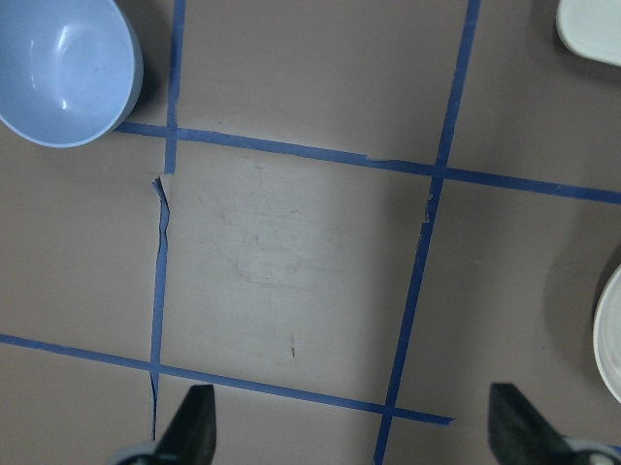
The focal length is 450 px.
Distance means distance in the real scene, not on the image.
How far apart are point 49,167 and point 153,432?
0.291m

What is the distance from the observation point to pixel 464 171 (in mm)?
390

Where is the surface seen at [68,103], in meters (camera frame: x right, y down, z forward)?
(-0.217, -0.117, 0.399)

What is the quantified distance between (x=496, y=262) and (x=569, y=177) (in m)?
0.093

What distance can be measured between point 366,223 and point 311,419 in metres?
0.211

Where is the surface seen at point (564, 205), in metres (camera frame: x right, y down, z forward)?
(0.217, -0.025, 0.389)

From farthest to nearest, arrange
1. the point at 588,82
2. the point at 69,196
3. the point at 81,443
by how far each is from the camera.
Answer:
1. the point at 81,443
2. the point at 69,196
3. the point at 588,82

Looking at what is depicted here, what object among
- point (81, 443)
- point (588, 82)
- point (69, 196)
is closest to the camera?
point (588, 82)

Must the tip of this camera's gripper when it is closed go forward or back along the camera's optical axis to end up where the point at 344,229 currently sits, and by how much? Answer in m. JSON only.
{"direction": "forward", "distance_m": 0.251}

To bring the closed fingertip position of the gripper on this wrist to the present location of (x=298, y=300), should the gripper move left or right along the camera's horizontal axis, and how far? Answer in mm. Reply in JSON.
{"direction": "left", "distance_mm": 27}

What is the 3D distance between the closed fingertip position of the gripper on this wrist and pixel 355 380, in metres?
0.298

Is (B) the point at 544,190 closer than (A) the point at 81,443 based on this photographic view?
Yes

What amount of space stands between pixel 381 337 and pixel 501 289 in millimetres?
118

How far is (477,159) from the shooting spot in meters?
0.387

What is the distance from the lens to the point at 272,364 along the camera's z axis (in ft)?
1.470

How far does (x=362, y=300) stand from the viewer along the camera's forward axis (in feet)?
1.393

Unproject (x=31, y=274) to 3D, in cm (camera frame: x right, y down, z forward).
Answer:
(-28.3, 4.1, 45.1)

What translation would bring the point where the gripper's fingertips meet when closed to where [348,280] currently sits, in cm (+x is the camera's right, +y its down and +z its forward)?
(2.1, -1.4, 26.1)

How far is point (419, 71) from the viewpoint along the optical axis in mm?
376

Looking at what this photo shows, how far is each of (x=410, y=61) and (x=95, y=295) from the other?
37.1cm

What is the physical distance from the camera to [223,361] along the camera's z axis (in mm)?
452

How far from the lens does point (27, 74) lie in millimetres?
387

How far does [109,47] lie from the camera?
38.8cm

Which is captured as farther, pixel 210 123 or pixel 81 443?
pixel 81 443

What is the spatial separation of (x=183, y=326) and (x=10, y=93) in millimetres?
255

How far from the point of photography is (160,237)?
430 millimetres
